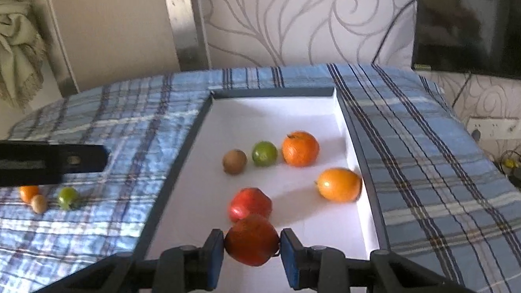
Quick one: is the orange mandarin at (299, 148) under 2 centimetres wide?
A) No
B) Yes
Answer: A
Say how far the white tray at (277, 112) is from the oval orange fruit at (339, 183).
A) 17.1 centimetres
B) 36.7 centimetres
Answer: A
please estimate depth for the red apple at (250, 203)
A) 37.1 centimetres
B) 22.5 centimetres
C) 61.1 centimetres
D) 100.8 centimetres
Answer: B
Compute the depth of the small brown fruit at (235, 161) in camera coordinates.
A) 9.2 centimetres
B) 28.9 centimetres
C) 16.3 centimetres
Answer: B
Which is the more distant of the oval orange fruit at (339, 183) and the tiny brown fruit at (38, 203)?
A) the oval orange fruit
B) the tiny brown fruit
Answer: B
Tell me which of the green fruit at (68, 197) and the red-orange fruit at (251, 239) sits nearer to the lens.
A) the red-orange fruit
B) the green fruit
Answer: A
